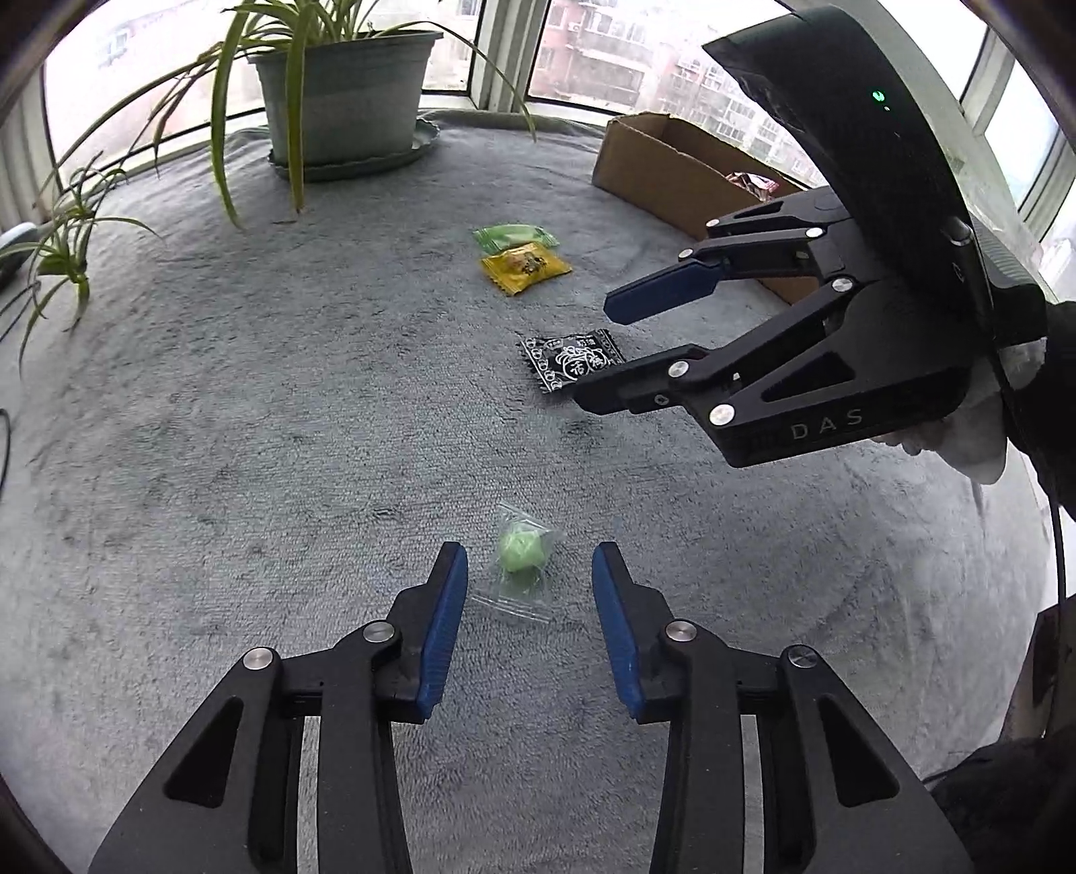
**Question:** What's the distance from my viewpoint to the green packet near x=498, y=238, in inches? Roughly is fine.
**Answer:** 9 in

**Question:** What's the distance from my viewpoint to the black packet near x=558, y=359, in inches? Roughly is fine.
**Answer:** 7 in

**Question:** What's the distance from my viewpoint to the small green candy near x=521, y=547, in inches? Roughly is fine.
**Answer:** 5 in

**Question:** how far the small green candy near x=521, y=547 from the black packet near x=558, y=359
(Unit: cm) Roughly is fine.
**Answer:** 8 cm

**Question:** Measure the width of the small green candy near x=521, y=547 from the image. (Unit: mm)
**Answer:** 14 mm

